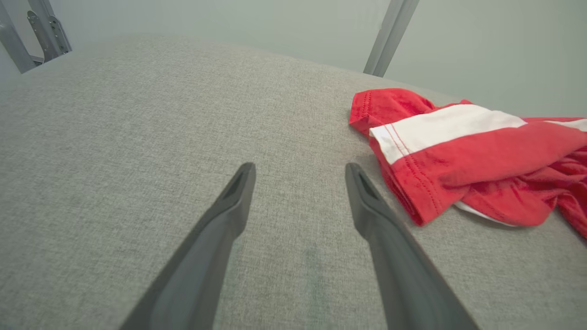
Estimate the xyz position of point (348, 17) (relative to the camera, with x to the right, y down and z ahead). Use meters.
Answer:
(0.150, -0.381, 0.594)

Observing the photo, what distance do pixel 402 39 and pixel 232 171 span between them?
2.232ft

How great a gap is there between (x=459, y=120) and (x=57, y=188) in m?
0.300

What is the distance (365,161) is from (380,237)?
13.9cm

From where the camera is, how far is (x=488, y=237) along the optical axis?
6.66 inches

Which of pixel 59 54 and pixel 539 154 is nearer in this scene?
pixel 539 154

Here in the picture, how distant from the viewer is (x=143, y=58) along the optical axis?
0.925 feet

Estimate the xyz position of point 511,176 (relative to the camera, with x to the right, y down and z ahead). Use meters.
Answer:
(0.174, 0.015, 0.171)

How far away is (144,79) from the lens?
0.243 metres

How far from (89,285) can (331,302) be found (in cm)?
13.1

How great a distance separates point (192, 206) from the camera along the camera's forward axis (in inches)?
5.82

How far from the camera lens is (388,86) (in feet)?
1.139

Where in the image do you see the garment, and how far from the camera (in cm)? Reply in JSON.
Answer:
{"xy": [458, 146], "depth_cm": 16.7}

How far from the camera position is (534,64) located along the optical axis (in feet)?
2.048

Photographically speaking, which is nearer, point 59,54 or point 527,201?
point 527,201

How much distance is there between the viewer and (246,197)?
0.088 meters

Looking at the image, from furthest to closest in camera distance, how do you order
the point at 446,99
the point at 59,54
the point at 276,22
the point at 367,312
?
1. the point at 59,54
2. the point at 276,22
3. the point at 446,99
4. the point at 367,312

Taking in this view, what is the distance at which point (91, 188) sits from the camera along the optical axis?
0.474 ft
